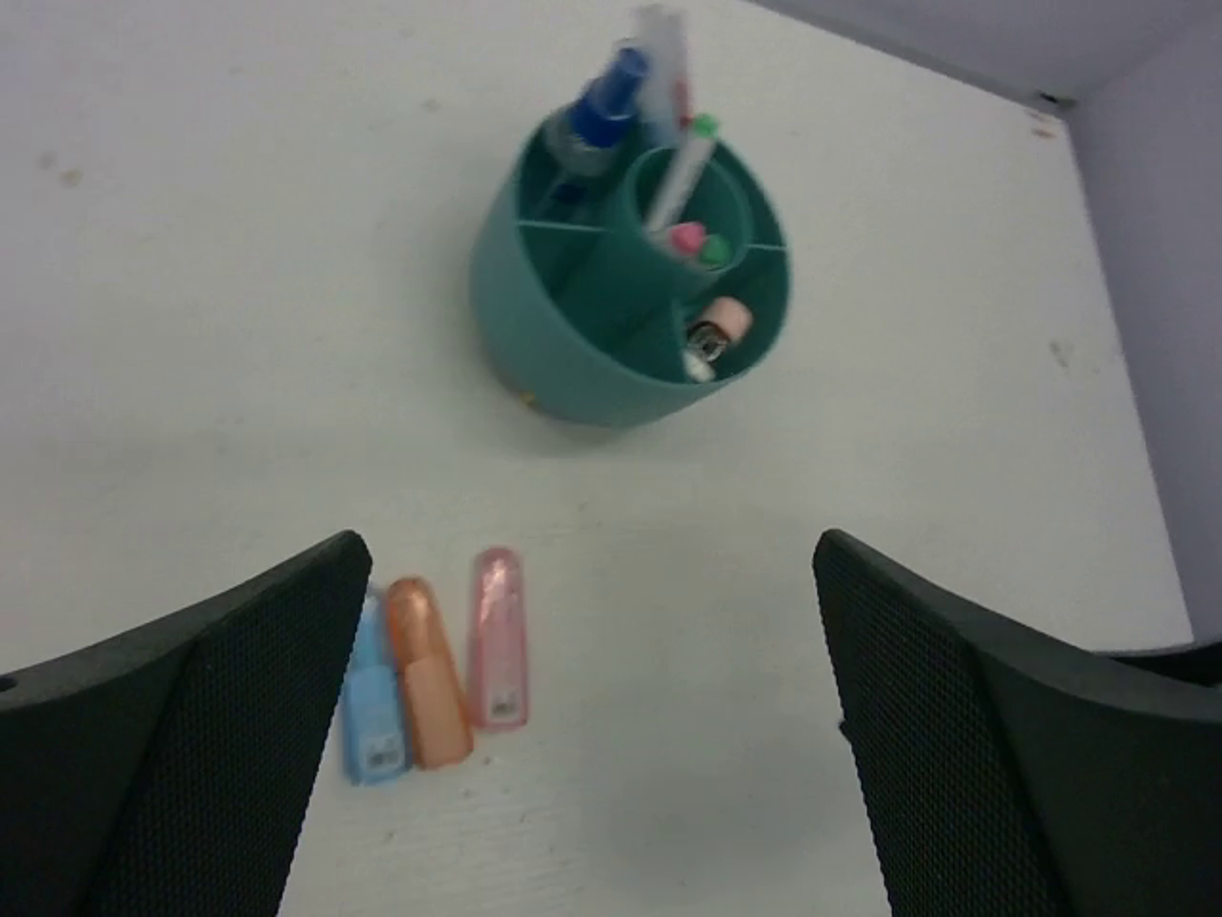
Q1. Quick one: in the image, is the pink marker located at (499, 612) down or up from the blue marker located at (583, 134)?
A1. down

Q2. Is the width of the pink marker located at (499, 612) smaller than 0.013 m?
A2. No.

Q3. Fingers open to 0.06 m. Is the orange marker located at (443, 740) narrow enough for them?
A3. Yes.

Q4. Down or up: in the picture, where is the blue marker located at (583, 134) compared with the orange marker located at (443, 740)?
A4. up

